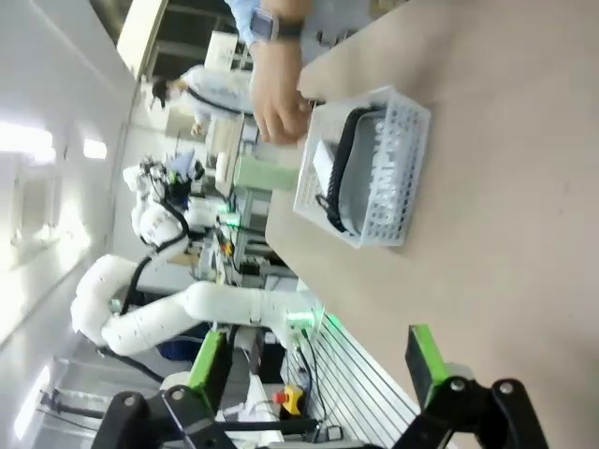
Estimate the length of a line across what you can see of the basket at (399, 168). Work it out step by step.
Physical size ≈ 21.5 cm
Edges: (345, 241), (377, 89)
Apparent size = √((377 − 345)² + (241 − 89)²) = 155 px
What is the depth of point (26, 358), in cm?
216.9
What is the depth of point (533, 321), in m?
0.247
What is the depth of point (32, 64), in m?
1.661
